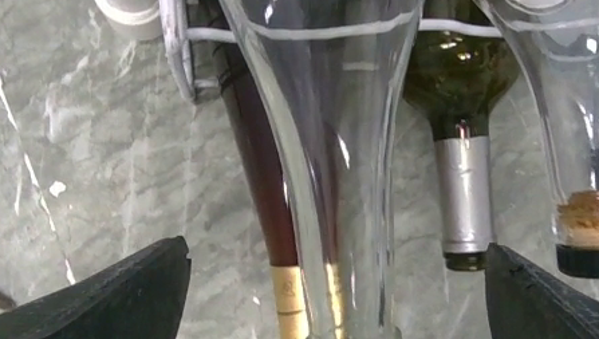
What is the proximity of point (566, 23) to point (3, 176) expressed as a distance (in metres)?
0.272

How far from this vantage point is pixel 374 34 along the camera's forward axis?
17.9cm

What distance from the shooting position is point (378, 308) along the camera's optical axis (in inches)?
7.31

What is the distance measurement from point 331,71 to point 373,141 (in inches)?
1.02

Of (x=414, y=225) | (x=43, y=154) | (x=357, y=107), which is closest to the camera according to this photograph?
(x=357, y=107)

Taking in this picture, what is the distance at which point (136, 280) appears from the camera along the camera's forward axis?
4.62 inches

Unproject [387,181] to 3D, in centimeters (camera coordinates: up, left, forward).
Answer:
(-0.4, -3.0, 19.1)

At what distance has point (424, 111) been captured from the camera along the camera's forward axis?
0.971 feet

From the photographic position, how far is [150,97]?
318 mm

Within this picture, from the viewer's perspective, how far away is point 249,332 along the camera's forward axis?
0.323m

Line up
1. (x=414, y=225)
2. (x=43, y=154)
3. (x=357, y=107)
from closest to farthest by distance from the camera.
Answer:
1. (x=357, y=107)
2. (x=43, y=154)
3. (x=414, y=225)

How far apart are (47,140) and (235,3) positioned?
17.2 cm

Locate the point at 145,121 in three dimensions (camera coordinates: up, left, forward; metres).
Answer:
(0.025, 0.081, 0.317)

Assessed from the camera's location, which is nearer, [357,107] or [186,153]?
[357,107]

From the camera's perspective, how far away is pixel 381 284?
18.6 cm

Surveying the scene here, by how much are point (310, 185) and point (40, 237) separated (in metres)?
0.186

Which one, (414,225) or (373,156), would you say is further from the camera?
(414,225)

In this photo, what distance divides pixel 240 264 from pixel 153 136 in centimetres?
8.3

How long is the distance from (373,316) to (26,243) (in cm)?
20.4

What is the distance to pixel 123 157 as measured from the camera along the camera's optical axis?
0.315 m

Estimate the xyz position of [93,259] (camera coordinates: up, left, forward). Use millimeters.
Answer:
(-47, 107, 312)

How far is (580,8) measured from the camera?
0.658 ft

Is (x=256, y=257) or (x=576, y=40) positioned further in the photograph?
(x=256, y=257)
